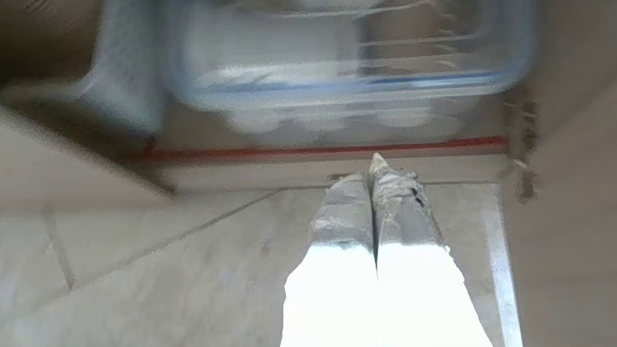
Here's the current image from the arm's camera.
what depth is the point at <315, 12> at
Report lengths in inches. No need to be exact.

About 19 inches from the camera.

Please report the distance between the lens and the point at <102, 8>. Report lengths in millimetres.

The camera is 519 millimetres from the point at <102, 8>.

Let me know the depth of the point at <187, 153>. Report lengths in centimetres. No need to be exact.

The point at <187, 153> sits about 68 centimetres away.

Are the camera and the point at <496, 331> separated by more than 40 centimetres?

yes

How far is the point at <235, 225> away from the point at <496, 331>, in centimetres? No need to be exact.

About 38 centimetres apart.

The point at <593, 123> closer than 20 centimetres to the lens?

no

